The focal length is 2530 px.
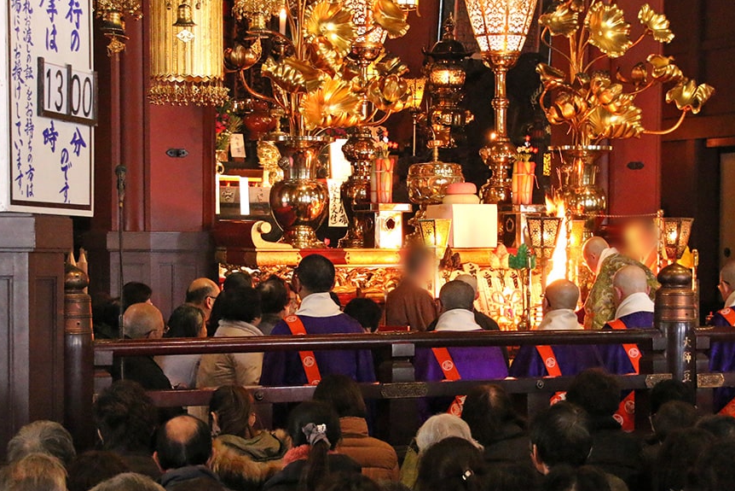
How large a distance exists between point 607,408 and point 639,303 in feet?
11.2

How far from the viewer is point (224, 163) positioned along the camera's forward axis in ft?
83.2

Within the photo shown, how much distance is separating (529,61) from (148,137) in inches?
399

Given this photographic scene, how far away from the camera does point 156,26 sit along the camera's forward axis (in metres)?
15.0

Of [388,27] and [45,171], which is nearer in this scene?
[45,171]

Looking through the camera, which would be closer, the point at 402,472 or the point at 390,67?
the point at 402,472

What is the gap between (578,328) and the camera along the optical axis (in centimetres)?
1261

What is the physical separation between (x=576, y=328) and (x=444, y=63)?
15.0 metres

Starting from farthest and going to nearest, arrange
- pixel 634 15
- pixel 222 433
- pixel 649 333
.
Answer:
1. pixel 634 15
2. pixel 649 333
3. pixel 222 433

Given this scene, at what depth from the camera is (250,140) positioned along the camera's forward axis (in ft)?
84.5

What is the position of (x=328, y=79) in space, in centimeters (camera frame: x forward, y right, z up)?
(1796, -28, 117)

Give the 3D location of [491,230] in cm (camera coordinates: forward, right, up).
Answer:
(1913, 94, 11)

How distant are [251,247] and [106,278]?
1.83 meters

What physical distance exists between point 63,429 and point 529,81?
75.7 ft

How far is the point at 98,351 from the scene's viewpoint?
9557 mm

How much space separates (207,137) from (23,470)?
51.8 feet

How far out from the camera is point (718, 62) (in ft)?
93.3

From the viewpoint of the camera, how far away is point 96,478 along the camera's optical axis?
6.83 meters

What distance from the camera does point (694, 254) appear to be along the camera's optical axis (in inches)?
760

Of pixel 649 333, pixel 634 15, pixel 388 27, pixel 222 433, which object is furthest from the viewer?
pixel 634 15

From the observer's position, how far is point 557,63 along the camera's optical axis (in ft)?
80.9

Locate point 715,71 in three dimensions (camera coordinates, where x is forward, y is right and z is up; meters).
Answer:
(28.45, 3.92, 1.96)
